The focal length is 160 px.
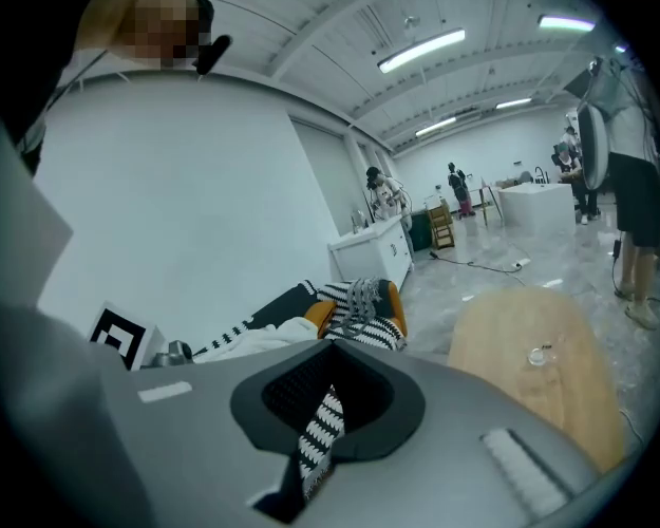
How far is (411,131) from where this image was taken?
3.053 meters

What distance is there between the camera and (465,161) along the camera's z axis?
3091mm

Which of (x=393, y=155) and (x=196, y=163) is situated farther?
(x=393, y=155)

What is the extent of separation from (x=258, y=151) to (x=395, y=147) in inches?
183.86

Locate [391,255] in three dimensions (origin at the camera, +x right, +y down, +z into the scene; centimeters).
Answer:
(55.7, -8.1, 139.3)

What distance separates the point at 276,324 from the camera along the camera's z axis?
0.888m

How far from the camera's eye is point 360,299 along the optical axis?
88.9 cm

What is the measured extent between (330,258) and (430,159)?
4630 millimetres

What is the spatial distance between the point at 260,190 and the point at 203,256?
61.1 centimetres

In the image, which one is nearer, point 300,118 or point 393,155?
point 300,118

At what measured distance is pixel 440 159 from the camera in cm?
346.4

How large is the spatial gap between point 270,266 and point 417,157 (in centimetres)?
511.4

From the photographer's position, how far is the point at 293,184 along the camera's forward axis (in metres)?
1.293

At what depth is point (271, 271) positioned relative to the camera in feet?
3.397

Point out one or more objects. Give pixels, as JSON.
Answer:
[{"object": "striped throw", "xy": [322, 426]}]

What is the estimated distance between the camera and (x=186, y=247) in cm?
66.8

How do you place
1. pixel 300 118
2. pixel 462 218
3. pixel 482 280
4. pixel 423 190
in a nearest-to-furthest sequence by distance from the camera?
pixel 482 280 < pixel 300 118 < pixel 462 218 < pixel 423 190

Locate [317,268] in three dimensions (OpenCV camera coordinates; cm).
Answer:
(-10.7, 4.0, 134.2)
